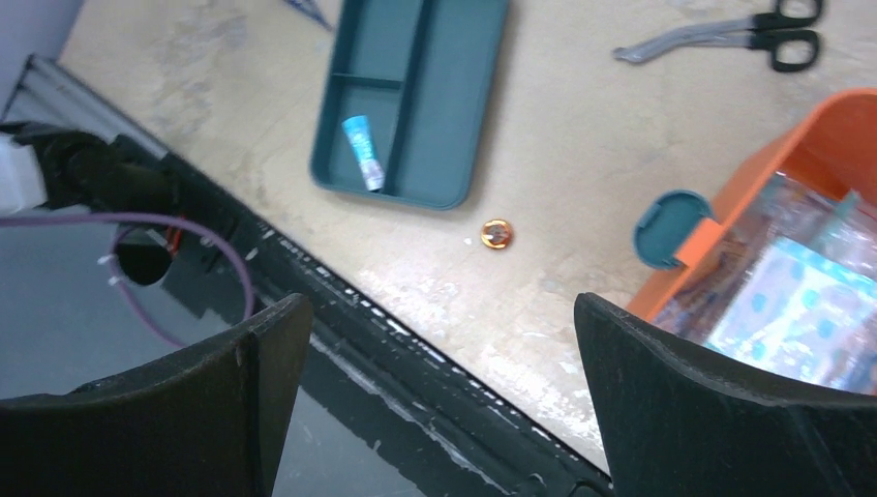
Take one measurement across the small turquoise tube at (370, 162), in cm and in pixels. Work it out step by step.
True size ≈ 7.6 cm
Endpoints: (352, 117), (381, 188)
Apparent size = √((381 - 352)² + (188 - 117)²) = 77 px
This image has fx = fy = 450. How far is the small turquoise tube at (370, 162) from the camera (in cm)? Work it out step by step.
Depth = focal length · true size / apparent size = 450 · 7.6 / 77 = 44.4 cm
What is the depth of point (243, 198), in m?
0.477
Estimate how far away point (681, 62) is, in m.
0.356
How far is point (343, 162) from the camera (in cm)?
44.0
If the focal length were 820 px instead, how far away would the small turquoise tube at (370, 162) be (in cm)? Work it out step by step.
Depth = focal length · true size / apparent size = 820 · 7.6 / 77 = 80.9 cm
